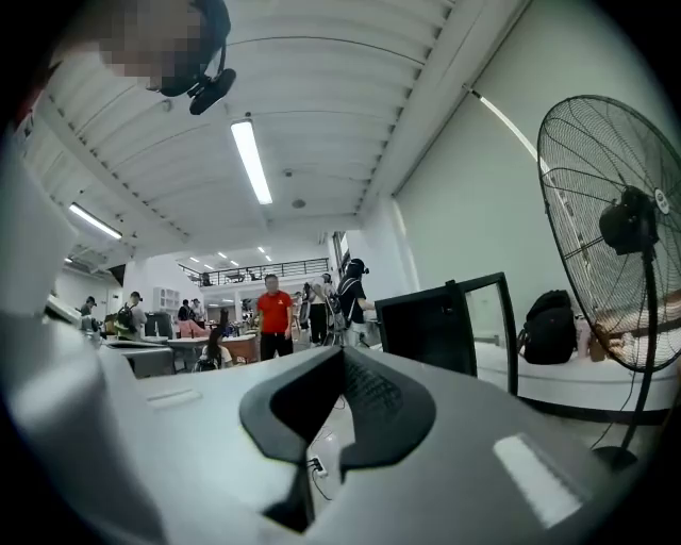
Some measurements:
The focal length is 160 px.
Q1. How far back from the lens is the surface at (251, 352)?
(a) 46 centimetres (b) 468 centimetres (c) 216 centimetres (d) 100 centimetres
A1. (c) 216 centimetres

Q2. Could you estimate how far the surface at (246, 159) is from the camera?
(a) 125 centimetres (b) 405 centimetres (c) 225 centimetres (d) 69 centimetres
A2. (a) 125 centimetres

Q3. In terms of distance to the camera, which is greater: the surface at (454, 193) or the surface at (426, 284)?
(a) the surface at (454, 193) (b) the surface at (426, 284)
A3. (b) the surface at (426, 284)

Q4. What's the range from the camera to the surface at (469, 198)?
(a) 115 centimetres (b) 256 centimetres (c) 172 centimetres
A4. (a) 115 centimetres

Q5. The surface at (399, 290): more than 400 centimetres from the lens or not?
(a) Yes (b) No
A5. (b) No

Q6. please estimate depth for the surface at (371, 248)
(a) 299 centimetres (b) 79 centimetres (c) 123 centimetres (d) 192 centimetres
A6. (a) 299 centimetres

Q7. how far apart the surface at (251, 352) and the surface at (246, 159)
(a) 262 centimetres (b) 57 centimetres (c) 94 centimetres (d) 157 centimetres
A7. (a) 262 centimetres

